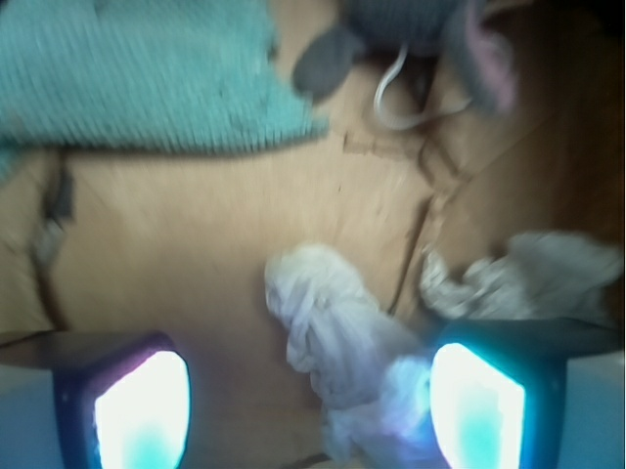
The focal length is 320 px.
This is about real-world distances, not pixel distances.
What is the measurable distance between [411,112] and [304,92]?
35mm

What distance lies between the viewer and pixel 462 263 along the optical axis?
4.11 inches

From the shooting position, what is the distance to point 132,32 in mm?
75

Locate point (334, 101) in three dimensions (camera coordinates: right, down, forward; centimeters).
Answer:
(1.1, -4.2, 9.8)

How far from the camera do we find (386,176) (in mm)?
102

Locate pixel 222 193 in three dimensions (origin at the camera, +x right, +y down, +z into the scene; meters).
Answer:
(-0.022, -0.013, 0.093)

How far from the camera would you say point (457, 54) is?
7.2 centimetres

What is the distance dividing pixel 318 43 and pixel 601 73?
0.10m

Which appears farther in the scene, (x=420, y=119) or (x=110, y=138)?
(x=420, y=119)

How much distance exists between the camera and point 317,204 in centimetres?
9.8

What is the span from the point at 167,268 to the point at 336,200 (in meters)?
0.05

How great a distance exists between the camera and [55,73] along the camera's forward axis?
6.4cm

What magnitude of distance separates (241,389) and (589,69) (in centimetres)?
15.6

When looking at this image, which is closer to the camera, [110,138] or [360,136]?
[110,138]

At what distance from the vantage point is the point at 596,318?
76 mm

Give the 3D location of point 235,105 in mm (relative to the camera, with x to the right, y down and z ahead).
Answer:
(-16, -35, 82)

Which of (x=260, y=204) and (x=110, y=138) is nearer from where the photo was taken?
(x=110, y=138)

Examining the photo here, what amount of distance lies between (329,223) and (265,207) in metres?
0.02

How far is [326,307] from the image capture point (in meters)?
0.07

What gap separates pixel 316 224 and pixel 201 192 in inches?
1.37

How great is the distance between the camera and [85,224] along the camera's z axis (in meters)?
0.09
